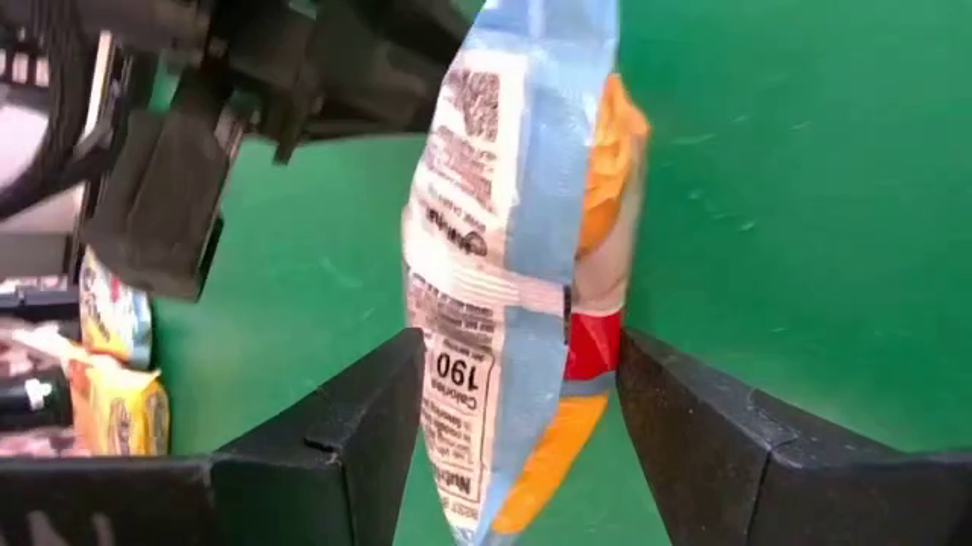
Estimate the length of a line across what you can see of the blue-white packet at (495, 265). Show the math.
Real span ~ 4.9 cm
Endpoints: (403, 252), (628, 286)
Span in the image = sqrt((628 - 403)**2 + (286 - 252)**2) = 228 px
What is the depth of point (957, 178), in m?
0.11
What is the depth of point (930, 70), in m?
0.11
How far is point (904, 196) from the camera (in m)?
0.11
